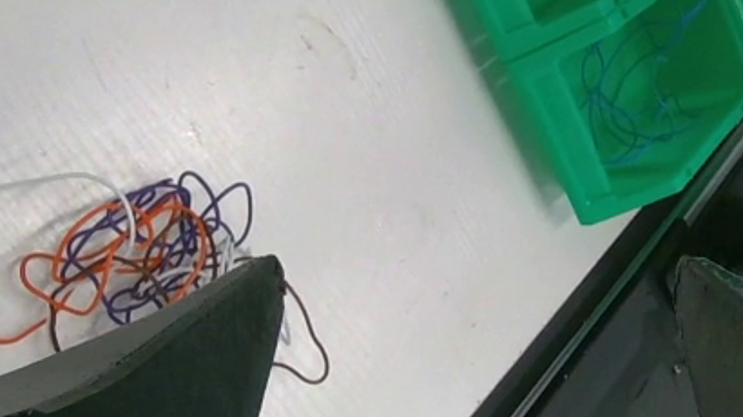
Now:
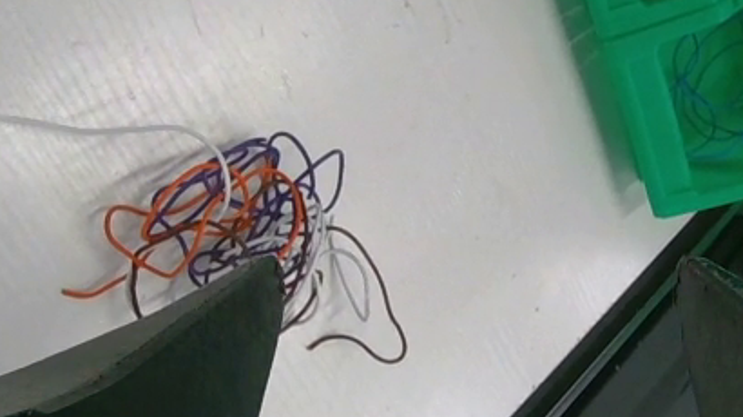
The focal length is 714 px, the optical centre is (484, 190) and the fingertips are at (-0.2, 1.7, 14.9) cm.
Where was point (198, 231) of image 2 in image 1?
[106, 270]
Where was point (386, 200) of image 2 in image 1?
[305, 229]
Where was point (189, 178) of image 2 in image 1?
[94, 221]
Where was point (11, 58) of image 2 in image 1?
out of view
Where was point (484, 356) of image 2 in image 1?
[421, 373]
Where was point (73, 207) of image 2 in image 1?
out of view
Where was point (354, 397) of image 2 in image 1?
out of view
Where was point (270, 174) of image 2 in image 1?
[178, 212]
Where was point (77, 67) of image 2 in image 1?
out of view
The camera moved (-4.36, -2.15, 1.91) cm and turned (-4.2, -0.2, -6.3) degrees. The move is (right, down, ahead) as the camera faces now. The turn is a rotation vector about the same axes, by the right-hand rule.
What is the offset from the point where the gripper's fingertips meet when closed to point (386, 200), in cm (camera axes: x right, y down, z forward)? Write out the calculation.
Match in image 1: (305, 229)
Lens distortion: small
Without the rotation = (305, 229) rotated by (4.2, 0.2, 6.3) degrees = (307, 157)
Shift in x = 307 - 386 = -79 px
Pixels from centre = 307 - 484 = -177 px
Depth = (focal length * move right - pixels from centre * move ahead) / shift = (714 * (-4.36) - (-177) * 1.91) / (-79) = (-3113.04 - (-338.07)) / (-79) = -2774.97 / (-79) = 35.1 cm
Right of the camera = (x - centre x) * depth / focal length = (386 - 484) * 35.1 / 714 = -4.8 cm
Down from the camera = (y - centre y) * depth / focal length = (200 - 190) * 35.1 / 714 = 0.5 cm
Offset = (right, down, depth) - fingertips = (-4.8, 0.5, 35.1) - (-0.2, 1.7, 14.9) = (-4.6, -1.2, 20.2) cm
Between the fingers? no
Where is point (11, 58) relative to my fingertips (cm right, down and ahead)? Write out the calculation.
Match in image 1: out of view, so can't triangulate
Depth by eye ~ 25.0 cm
Right of the camera ~ -16.8 cm
Down from the camera ~ -4.7 cm
Offset = (right, down, depth) - fingertips = (-16.8, -4.7, 25.0) - (-0.2, 1.7, 14.9) = (-16.6, -6.4, 10.1) cm
Between the fingers? no
